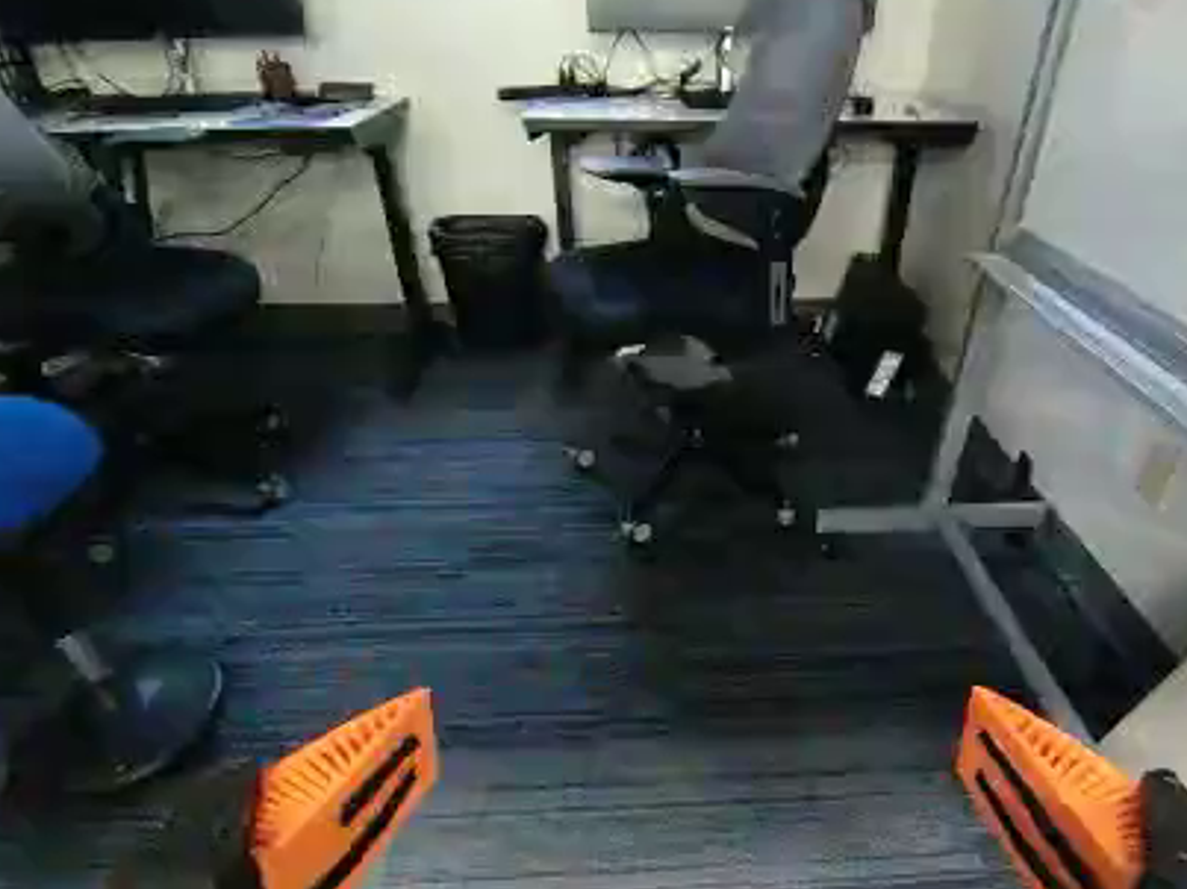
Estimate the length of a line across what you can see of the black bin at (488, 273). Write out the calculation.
True size: about 42.8 cm
Edges: (488, 216), (488, 348)
Apparent size = 348 - 216 = 132 px
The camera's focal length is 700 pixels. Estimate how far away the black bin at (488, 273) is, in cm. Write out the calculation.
Depth = focal length * true size / apparent size = 700 * 42.8 / 132 = 227.0 cm
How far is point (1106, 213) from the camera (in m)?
0.968
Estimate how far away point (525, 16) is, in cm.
206.9
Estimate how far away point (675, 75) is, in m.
2.173
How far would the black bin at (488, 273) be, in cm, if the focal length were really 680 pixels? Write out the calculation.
Depth = focal length * true size / apparent size = 680 * 42.8 / 132 = 220.5 cm
